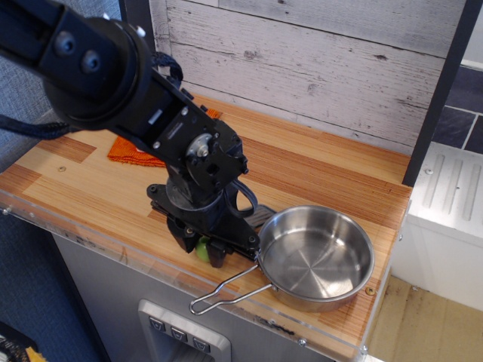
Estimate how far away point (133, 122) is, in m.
0.213
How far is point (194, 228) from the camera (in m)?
0.351
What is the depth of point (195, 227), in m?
0.352
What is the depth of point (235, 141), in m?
0.295
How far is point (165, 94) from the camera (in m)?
0.217
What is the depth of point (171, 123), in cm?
22.6
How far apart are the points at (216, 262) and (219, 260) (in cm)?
1.3
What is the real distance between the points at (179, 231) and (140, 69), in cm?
20.7
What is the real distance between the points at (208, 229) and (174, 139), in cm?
12.6
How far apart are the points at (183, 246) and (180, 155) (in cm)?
17.3
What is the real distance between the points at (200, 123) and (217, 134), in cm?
2.2
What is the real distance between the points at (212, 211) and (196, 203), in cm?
2.8
